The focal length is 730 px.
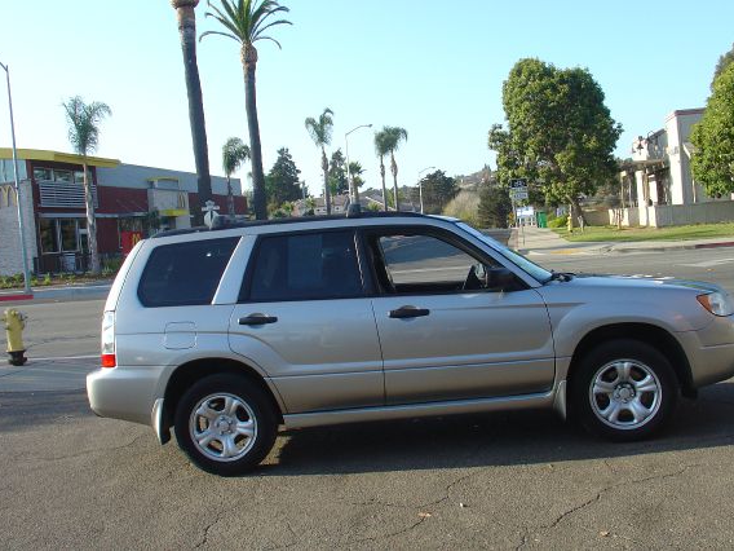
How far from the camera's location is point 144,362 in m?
5.28

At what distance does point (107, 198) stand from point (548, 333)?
1719 inches

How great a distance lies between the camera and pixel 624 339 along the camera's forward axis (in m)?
5.20

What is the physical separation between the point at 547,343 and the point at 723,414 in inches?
72.1

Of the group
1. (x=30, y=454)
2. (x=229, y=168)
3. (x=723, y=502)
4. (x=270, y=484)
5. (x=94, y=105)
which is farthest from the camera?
(x=229, y=168)

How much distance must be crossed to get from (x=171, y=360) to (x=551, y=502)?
277cm

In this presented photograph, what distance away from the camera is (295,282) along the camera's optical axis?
17.5ft

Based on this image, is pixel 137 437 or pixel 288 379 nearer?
pixel 288 379

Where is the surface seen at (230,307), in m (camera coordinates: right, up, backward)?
(-0.98, -0.23, -5.28)

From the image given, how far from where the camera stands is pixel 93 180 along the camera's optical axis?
146 ft

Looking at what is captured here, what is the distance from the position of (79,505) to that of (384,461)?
84.0 inches

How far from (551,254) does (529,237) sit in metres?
16.9

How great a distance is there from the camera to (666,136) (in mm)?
44118

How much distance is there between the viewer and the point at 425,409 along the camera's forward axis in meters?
5.17

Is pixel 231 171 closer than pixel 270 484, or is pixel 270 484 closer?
pixel 270 484

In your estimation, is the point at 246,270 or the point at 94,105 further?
the point at 94,105

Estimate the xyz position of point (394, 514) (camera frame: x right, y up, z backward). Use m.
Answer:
(0.17, -1.45, -4.40)

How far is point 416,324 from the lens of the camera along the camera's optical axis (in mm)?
5118

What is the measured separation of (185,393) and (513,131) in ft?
135

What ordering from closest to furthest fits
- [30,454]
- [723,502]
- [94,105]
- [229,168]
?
[723,502]
[30,454]
[94,105]
[229,168]

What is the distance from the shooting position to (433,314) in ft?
16.8

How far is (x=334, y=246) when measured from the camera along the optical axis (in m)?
5.40

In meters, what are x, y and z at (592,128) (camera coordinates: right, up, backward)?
(13.09, 8.52, -41.90)
